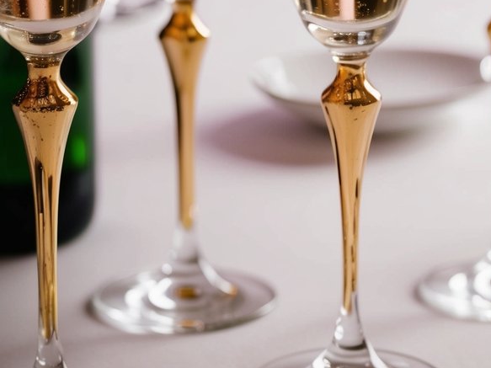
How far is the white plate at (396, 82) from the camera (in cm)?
113.6
